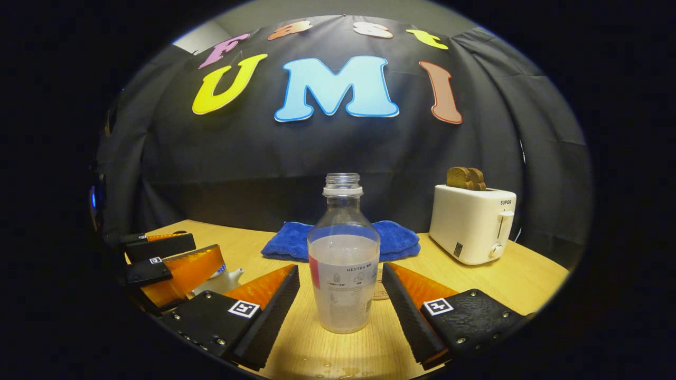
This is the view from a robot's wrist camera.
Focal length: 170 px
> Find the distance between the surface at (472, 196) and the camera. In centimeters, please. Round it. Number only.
22
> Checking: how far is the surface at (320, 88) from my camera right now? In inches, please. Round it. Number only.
15
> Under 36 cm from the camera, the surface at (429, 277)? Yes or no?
yes
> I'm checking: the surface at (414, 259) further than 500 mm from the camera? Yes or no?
no
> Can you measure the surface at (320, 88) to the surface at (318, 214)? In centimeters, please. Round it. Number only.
41
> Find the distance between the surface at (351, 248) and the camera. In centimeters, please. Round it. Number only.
10
